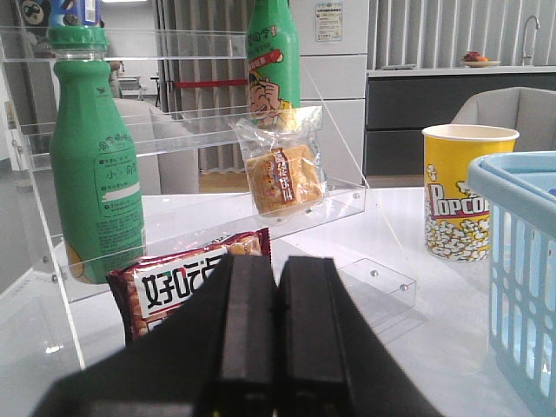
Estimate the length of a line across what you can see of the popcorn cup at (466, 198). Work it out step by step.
Real span ≈ 19.9 cm
Edges: (464, 261), (470, 125)
Span in pixels = √((470 - 464)² + (261 - 125)²) = 136 px
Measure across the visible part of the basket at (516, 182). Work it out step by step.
Real span ≈ 20.4 cm
Edges: (511, 153), (511, 383)
Span in pixels = 383 - 153 = 230 px
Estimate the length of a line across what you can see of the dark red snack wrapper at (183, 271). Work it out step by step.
Real span ≈ 14.1 cm
Edges: (118, 308), (260, 229)
Span in pixels = √((260 - 118)² + (308 - 229)²) = 162 px
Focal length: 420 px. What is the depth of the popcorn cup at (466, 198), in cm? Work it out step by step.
Distance from the camera = focal length × real span / span in pixels = 420 × 19.9 / 136 = 61.5 cm
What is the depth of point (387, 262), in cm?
60.6
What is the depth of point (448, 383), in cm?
38.0
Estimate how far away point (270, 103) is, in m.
0.514
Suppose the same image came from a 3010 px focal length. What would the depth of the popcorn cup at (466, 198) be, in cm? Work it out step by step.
Distance from the camera = focal length × real span / span in pixels = 3010 × 19.9 / 136 = 440.4 cm
